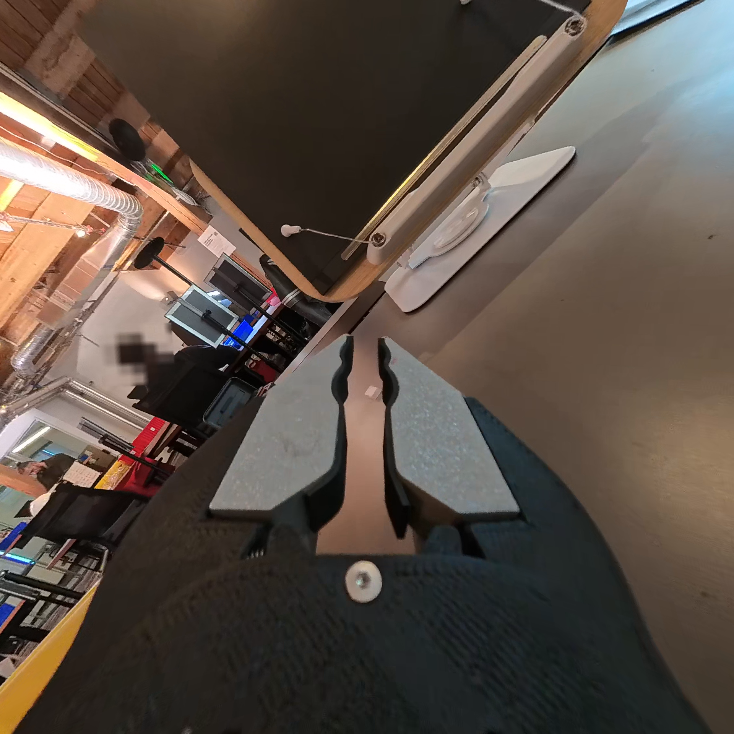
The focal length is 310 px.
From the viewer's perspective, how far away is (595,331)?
0.161 m

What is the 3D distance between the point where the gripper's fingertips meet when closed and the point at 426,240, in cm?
34.7

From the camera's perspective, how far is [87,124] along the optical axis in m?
3.611

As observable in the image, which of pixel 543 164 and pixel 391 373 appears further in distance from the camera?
pixel 543 164

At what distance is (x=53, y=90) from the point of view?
9.036 feet

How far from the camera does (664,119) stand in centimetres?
22.9

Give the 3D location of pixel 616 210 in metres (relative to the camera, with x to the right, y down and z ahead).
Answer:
(0.167, -0.105, 0.205)

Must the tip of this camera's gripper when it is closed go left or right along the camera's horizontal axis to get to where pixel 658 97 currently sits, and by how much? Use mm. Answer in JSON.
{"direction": "right", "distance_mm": 238}

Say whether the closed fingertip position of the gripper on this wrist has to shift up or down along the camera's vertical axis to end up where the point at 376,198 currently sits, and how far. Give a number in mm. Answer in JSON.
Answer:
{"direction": "up", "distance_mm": 127}

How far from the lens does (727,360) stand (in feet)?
0.372

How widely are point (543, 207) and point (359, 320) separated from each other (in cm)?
27.0

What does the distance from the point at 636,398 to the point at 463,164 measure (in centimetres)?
19.9

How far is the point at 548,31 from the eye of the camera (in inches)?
8.97

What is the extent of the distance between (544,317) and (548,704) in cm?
19.4

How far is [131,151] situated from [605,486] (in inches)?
206.57

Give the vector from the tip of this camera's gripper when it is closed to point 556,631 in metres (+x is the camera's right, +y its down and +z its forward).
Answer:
(0.028, 0.053, -0.108)

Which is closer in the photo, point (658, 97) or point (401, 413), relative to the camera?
point (401, 413)

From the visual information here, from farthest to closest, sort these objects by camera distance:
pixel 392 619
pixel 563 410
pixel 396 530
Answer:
pixel 396 530
pixel 563 410
pixel 392 619

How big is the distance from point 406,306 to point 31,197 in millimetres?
5564

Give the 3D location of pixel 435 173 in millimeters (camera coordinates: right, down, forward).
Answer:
(52, -146, 232)

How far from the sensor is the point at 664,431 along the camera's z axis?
0.114 metres

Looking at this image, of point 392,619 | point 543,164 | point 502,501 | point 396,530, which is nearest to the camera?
point 392,619

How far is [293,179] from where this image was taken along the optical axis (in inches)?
10.85

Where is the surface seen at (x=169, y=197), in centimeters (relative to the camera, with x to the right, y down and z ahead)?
(-256.8, -220.9, 401.3)

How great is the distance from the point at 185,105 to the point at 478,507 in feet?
1.397

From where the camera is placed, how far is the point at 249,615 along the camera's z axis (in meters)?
0.046

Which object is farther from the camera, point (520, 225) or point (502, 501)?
point (520, 225)
